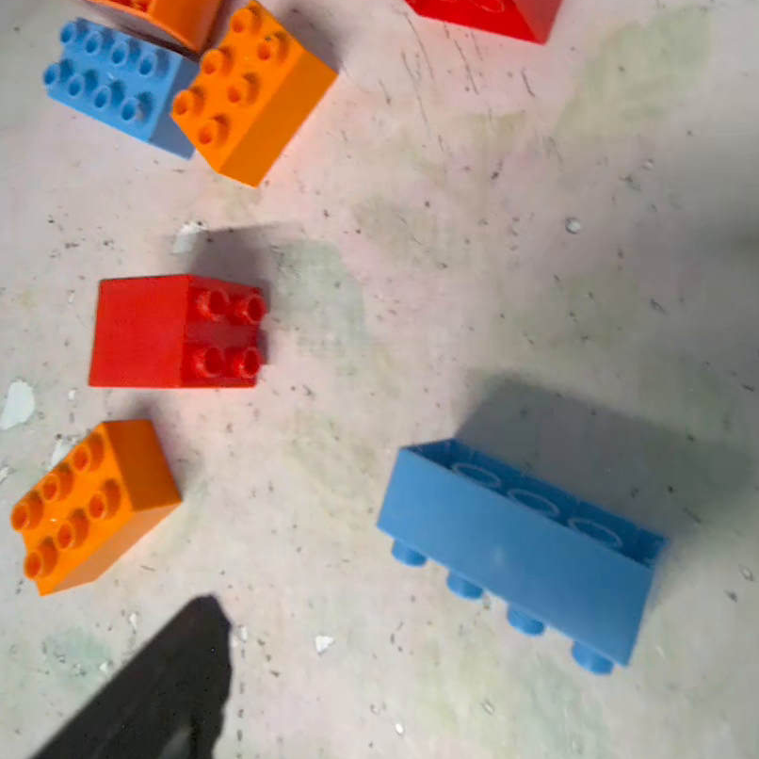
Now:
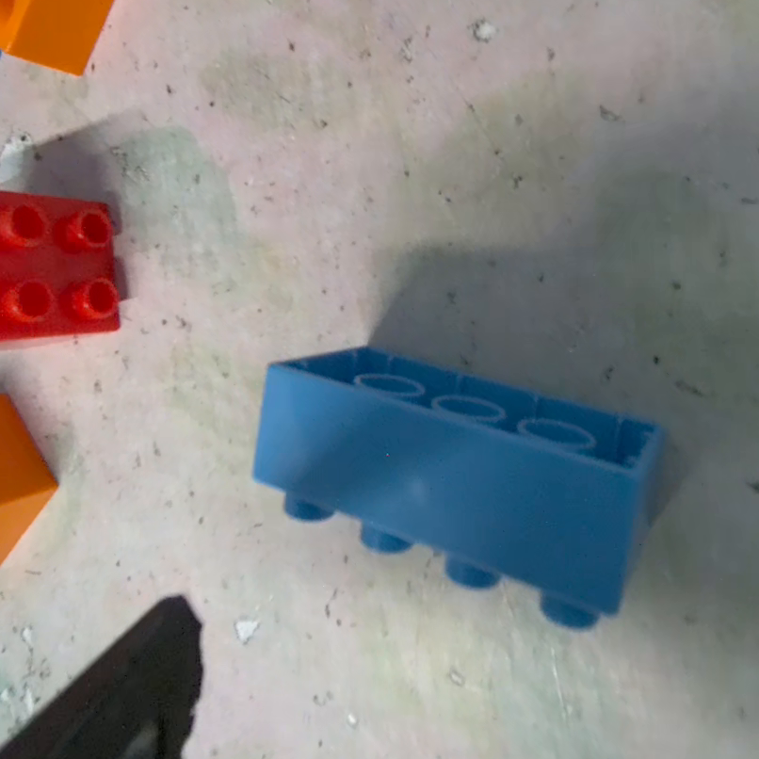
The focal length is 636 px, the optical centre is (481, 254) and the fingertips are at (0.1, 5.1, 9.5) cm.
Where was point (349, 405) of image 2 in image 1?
[452, 485]
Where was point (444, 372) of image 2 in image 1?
[512, 469]
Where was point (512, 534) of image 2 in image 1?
[559, 598]
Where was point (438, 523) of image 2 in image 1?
[509, 581]
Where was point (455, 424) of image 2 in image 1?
[525, 513]
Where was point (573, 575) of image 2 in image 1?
[599, 635]
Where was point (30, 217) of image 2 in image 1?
[219, 298]
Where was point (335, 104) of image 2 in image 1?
[454, 254]
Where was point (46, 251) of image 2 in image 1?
[223, 324]
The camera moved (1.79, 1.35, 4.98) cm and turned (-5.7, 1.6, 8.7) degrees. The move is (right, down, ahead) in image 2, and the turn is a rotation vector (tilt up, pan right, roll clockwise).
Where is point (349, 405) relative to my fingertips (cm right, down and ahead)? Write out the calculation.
In image 1: (452, 485)
Lens distortion: small
Without the rotation = (452, 485) rotated by (5.7, -1.6, -8.7) degrees = (465, 419)
Disparity in x = 465 - 349 = 116 px
Pixels from centre = 465 - 481 = -16 px
Depth = (focal length * move right - pixels from centre * move ahead) / disparity = (636 * 1.79 - (-16) * 4.98) / 116 = (1138.44 - (-79.68)) / 116 = 1218.12 / 116 = 10.5 cm
Right of the camera ≈ -2.2 cm
Down from the camera ≈ 2.3 cm
Offset = (right, down, depth) - fingertips = (-2.2, 2.3, 10.5) - (0.1, 5.1, 9.5) = (-2.3, -2.8, 1.0) cm
Between the fingers? no
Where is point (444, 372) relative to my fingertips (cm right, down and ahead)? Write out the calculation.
In image 1: (512, 469)
Lens distortion: small
Without the rotation = (512, 469) rotated by (5.7, -1.6, -8.7) degrees = (520, 395)
Disparity in x = 520 - 444 = 76 px
Pixels from centre = 520 - 481 = 39 px
Depth = (focal length * move right - pixels from centre * move ahead) / disparity = (636 * 1.79 - 39 * 4.98) / 76 = (1138.44 - 194.22) / 76 = 944.22 / 76 = 12.4 cm
Right of the camera ≈ -0.7 cm
Down from the camera ≈ 2.1 cm
Offset = (right, down, depth) - fingertips = (-0.7, 2.1, 12.4) - (0.1, 5.1, 9.5) = (-0.8, -3.0, 2.9) cm
Between the fingers? no
